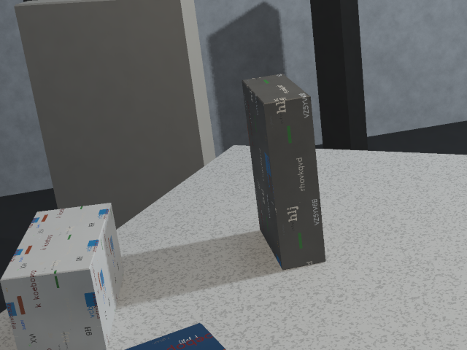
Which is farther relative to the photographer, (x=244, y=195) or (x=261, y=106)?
(x=244, y=195)

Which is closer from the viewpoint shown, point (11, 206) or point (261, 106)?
point (261, 106)

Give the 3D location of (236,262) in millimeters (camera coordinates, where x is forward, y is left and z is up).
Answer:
(740, -2, -83)

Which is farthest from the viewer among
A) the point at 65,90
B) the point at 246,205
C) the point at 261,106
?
the point at 65,90

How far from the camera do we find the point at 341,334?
60.3cm

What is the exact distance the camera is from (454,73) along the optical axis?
3299mm

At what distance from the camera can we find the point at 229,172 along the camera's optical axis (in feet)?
3.206

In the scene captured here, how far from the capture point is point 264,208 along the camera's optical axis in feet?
2.461

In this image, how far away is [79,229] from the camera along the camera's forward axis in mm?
673

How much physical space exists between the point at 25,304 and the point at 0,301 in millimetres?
1815

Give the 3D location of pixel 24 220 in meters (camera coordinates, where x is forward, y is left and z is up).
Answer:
(2.912, 0.774, -0.169)

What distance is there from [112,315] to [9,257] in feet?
6.749

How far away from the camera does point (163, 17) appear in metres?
1.696

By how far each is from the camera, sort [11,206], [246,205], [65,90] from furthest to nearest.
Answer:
[11,206] → [65,90] → [246,205]

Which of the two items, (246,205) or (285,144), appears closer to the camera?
(285,144)

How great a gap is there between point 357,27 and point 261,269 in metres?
2.208

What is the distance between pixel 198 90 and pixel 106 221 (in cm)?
107.8

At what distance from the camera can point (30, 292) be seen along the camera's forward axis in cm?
60.3

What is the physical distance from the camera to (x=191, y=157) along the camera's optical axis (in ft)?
5.891

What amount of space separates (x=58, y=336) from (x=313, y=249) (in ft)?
0.780

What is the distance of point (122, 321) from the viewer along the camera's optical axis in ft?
2.171

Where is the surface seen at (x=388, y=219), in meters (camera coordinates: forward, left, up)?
(0.788, -0.155, -0.045)

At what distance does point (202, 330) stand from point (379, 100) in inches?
111.20
